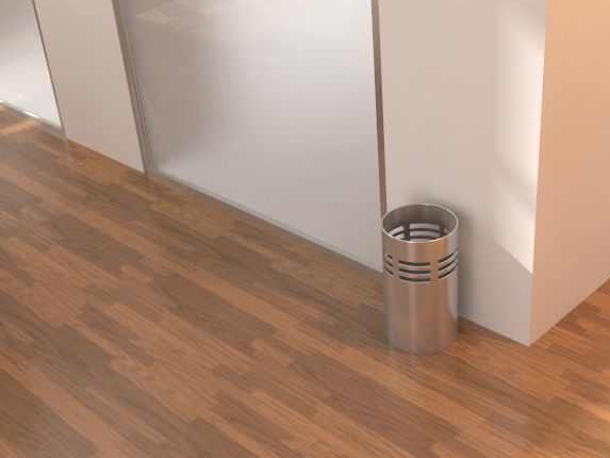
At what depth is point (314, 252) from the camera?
12.6 feet

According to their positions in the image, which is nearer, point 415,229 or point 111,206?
point 415,229

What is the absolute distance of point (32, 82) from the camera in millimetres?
5070

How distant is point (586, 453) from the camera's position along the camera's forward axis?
2801mm

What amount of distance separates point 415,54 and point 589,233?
34.5 inches

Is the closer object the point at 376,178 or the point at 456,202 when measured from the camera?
the point at 456,202

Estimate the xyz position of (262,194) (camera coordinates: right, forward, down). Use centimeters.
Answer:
(-18, 398, -15)

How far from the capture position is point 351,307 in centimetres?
350

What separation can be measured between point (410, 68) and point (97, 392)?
1.50 metres

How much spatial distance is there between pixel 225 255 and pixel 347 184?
0.64m

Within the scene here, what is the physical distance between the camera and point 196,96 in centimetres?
402

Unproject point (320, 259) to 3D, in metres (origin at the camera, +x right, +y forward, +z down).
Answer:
(0.06, 3.79, 0.12)

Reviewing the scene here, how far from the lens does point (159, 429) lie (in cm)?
301

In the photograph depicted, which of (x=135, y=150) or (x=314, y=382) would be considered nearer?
(x=314, y=382)

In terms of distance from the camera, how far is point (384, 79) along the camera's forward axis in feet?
10.4

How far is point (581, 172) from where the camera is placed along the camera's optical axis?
3098 millimetres

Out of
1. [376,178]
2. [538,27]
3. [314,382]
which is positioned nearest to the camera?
[538,27]

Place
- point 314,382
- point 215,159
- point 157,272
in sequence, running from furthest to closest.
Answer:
point 215,159 > point 157,272 > point 314,382

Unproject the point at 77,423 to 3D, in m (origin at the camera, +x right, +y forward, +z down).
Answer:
(-0.75, 3.06, 0.64)

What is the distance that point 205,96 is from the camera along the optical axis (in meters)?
3.97

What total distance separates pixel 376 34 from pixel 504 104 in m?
0.51

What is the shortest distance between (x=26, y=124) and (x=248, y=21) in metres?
2.15

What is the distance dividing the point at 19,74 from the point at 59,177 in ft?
2.85
